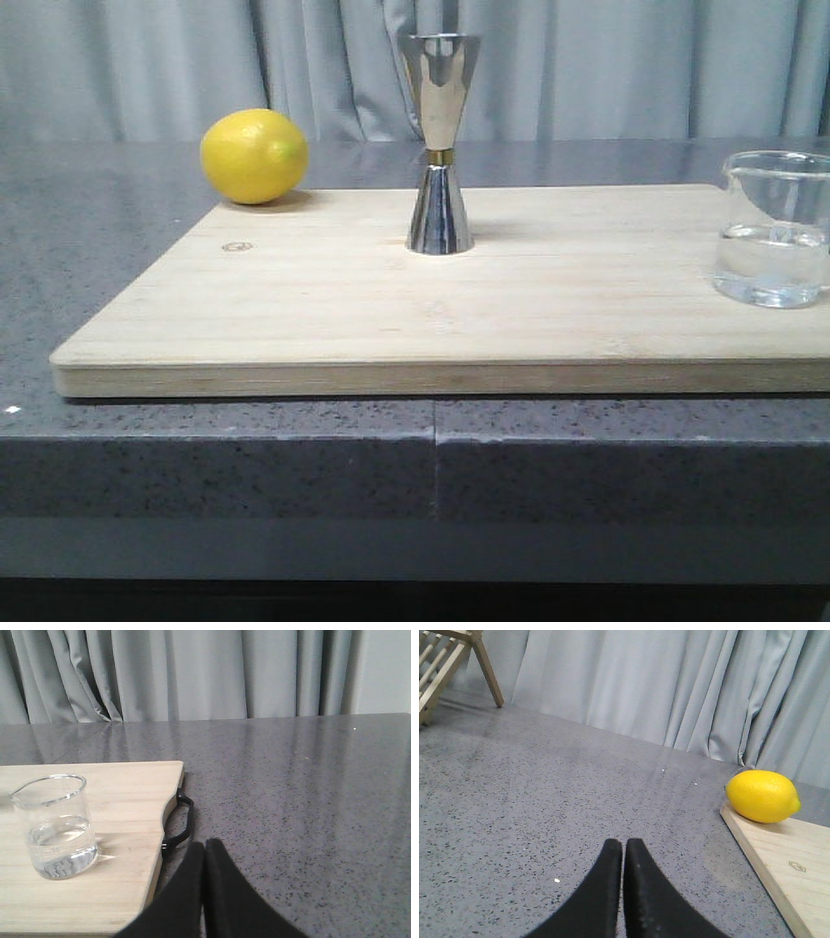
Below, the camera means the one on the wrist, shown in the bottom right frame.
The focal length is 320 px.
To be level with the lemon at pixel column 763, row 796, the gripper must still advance 0.253 m.
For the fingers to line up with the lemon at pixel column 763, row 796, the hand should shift 0.172 m right.
